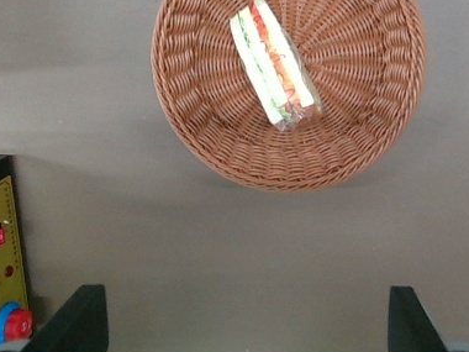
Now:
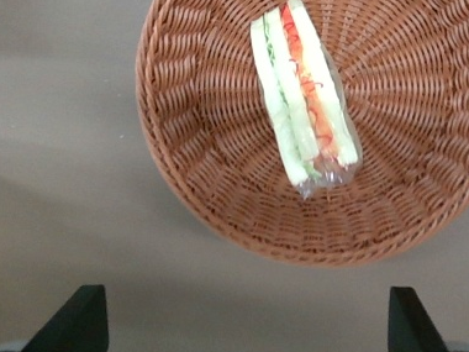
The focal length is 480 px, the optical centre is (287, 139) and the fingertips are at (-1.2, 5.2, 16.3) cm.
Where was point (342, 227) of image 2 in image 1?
[317, 161]
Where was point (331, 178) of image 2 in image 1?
[298, 117]
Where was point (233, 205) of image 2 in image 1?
[235, 155]
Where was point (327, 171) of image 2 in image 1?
[295, 112]
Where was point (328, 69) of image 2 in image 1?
[288, 45]
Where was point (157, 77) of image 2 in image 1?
[167, 67]
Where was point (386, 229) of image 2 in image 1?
[348, 157]
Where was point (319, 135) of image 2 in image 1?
[286, 89]
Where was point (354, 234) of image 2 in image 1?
[326, 164]
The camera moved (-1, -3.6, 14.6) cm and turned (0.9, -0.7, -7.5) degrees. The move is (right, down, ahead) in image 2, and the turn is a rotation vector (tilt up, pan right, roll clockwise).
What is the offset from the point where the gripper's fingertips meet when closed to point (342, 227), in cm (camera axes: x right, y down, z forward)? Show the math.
Match in image 1: (317, 161)
Lens distortion: small
Corrected for the turn = (317, 161) rotated by (-0.9, 0.7, 7.5) degrees = (319, 173)
Parallax in y = 173 - 227 = -54 px
Pixels from centre = 173 - 139 = 34 px
Depth = (focal length * move down - pixels from centre * move ahead) / parallax = (480 * (-3.6) - 34 * 14.6) / (-54) = (-1728 - 496.4) / (-54) = -2224.4 / (-54) = 41.2 cm
Right of the camera = (x - centre x) * depth / focal length = (342 - 287) * 41.2 / 480 = 4.7 cm
Down from the camera = (y - centre y) * depth / focal length = (227 - 139) * 41.2 / 480 = 7.6 cm
From the fingertips = (right, down, depth) - fingertips = (4.7, 7.6, 41.2) - (-1.2, 5.2, 16.3) = (5.9, 2.4, 24.9) cm
Between the fingers? no
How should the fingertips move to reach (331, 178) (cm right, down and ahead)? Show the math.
Match in image 1: (298, 117)
Lens distortion: small
Corrected for the turn = (298, 117) rotated by (-0.9, 0.7, 7.5) degrees = (306, 127)
Parallax in y = 127 - 178 = -51 px
Pixels from centre = 127 - 139 = -12 px
Depth = (focal length * move down - pixels from centre * move ahead) / parallax = (480 * (-3.6) - (-12) * 14.6) / (-51) = (-1728 - (-175.2)) / (-51) = -1552.8 / (-51) = 30.4 cm
Right of the camera = (x - centre x) * depth / focal length = (331 - 287) * 30.4 / 480 = 2.8 cm
Down from the camera = (y - centre y) * depth / focal length = (178 - 139) * 30.4 / 480 = 2.5 cm
From the fingertips = (right, down, depth) - fingertips = (2.8, 2.5, 30.4) - (-1.2, 5.2, 16.3) = (4.0, -2.7, 14.1) cm
Between the fingers? no
